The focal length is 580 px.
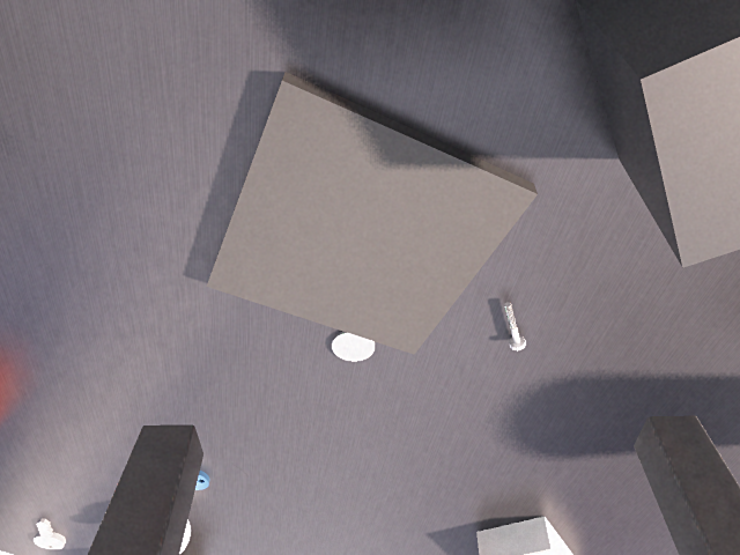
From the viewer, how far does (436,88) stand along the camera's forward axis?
185 millimetres

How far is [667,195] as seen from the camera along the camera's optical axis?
141 mm

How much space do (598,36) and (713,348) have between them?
0.579 ft

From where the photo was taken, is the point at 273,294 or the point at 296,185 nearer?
the point at 296,185

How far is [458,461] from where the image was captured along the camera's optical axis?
330mm

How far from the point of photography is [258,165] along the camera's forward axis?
198 millimetres

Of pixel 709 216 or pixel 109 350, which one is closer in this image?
pixel 709 216

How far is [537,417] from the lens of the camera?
0.985 feet

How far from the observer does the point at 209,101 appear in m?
0.191

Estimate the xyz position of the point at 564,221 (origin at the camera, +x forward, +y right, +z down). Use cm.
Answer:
(21.8, 7.4, -2.1)

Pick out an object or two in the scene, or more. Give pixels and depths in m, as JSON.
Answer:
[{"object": "cube", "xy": [739, 112], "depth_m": 0.126}, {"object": "coin", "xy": [352, 347], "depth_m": 0.265}, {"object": "bolt", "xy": [516, 338], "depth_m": 0.254}, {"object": "key", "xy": [47, 537], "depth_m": 0.396}, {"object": "tile", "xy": [362, 220], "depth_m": 0.212}]

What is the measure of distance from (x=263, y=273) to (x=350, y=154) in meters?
0.065

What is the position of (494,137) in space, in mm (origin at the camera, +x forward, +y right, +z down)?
(196, 42, -48)

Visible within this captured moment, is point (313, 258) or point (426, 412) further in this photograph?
point (426, 412)

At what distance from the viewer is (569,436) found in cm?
31.1

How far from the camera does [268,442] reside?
32.1cm

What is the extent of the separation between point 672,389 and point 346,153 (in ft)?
0.672

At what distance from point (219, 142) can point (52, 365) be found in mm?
157
